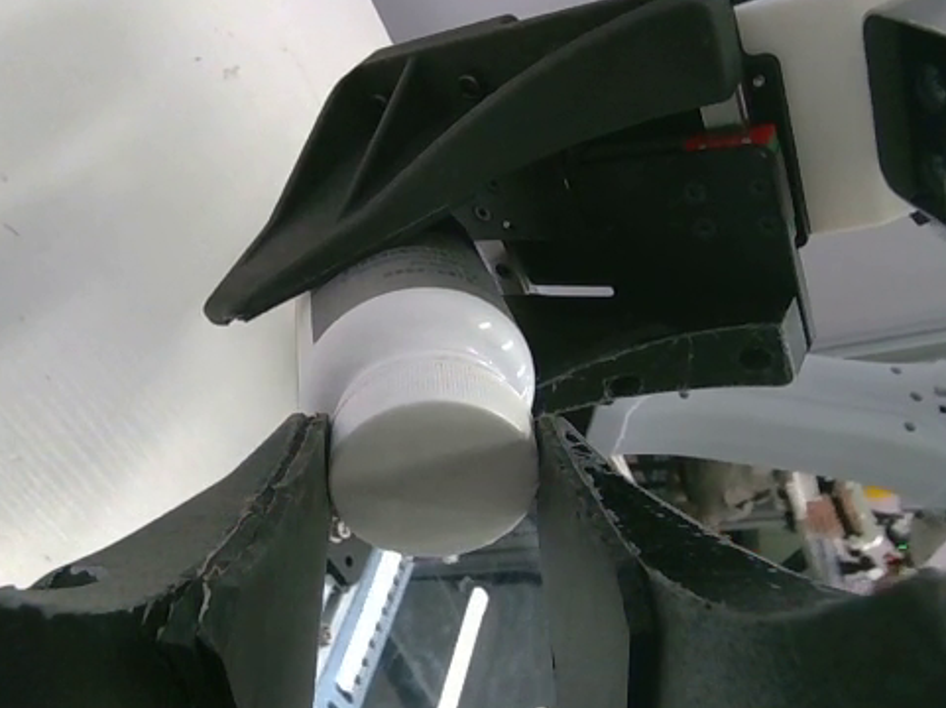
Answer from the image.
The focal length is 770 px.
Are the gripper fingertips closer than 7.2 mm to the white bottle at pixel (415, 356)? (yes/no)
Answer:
no
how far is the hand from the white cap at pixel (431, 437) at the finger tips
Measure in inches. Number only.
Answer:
0.7
